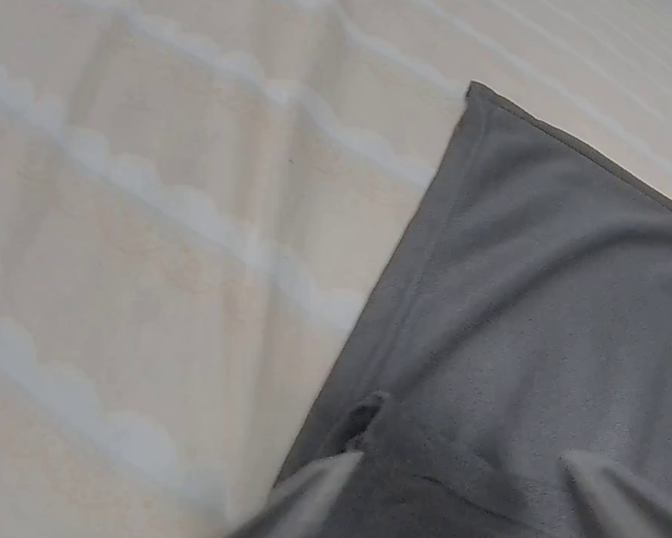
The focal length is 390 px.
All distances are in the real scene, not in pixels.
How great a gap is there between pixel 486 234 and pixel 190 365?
12.8 centimetres

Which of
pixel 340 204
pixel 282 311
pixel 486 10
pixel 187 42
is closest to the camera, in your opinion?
pixel 282 311

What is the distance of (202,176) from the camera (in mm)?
162

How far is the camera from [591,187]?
18.8 centimetres

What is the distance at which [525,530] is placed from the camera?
110 mm

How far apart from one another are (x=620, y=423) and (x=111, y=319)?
0.202 m

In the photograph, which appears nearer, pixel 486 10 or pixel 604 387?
pixel 604 387

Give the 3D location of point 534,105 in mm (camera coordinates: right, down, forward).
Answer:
(124, -110, 222)

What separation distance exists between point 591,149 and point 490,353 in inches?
6.20

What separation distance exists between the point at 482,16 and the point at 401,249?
23.2cm

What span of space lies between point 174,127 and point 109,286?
7.4 cm

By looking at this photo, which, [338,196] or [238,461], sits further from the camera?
[338,196]

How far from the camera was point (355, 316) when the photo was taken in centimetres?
14.8

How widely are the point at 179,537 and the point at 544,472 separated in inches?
4.96

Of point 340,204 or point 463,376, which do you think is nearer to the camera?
point 463,376

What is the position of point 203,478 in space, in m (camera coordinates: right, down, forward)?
(-0.044, 0.064, 0.118)

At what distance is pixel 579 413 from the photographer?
13.3 cm

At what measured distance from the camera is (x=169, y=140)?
167 mm

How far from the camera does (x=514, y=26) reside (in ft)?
0.874

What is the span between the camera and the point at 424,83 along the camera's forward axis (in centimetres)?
21.1

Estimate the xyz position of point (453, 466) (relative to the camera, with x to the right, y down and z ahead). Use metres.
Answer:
(0.037, 0.068, 0.122)

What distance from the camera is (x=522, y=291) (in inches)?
6.08

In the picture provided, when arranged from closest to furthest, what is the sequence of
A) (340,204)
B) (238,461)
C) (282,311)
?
(238,461) < (282,311) < (340,204)
